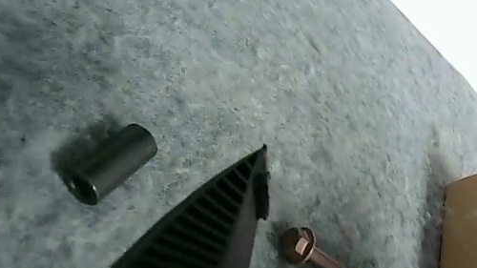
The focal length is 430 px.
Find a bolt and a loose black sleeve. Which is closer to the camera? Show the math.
Bolt: at (322, 257), depth ≈ 23.1 cm
Loose black sleeve: at (108, 161), depth ≈ 16.5 cm
Comparison: 16.5 < 23.1
Closer to the camera: loose black sleeve
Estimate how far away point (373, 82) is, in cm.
36.9
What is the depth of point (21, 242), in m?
0.146
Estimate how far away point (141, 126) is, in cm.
18.1
